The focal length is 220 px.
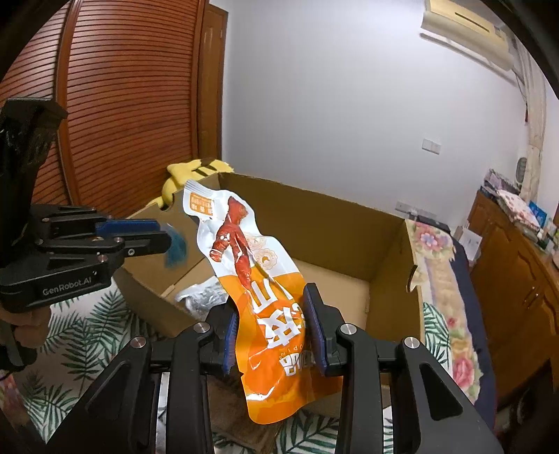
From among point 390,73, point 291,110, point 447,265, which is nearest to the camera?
point 447,265

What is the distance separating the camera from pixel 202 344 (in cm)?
6.9

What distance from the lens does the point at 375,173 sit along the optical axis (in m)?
1.656

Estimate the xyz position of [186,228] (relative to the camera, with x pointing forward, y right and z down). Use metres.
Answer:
(0.300, -0.130, -0.005)

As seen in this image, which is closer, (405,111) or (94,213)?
(94,213)

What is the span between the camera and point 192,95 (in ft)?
2.886

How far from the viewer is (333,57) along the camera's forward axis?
1.267m

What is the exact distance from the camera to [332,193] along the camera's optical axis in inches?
75.36

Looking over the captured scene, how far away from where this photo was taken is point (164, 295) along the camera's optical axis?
0.877ft

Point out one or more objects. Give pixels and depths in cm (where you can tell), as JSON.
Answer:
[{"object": "clear packet", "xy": [203, 296]}, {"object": "slatted wardrobe", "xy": [121, 104], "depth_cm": 56.8}, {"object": "open cardboard box", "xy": [383, 252], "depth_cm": 28.8}, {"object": "blurred blue snack packet", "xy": [176, 249], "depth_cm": 17.8}, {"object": "orange-and-white snack bag", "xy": [266, 307], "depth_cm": 10.5}]

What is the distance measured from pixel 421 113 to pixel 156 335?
1.968m

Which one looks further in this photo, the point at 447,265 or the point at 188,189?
the point at 447,265

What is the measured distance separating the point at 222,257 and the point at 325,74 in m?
1.866

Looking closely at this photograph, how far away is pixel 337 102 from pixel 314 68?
360 millimetres

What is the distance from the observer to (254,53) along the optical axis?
1.464 metres

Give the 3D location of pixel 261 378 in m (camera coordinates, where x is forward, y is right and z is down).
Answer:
(0.081, -0.006, 0.067)

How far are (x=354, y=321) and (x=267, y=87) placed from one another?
1967 mm

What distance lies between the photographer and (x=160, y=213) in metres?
0.254
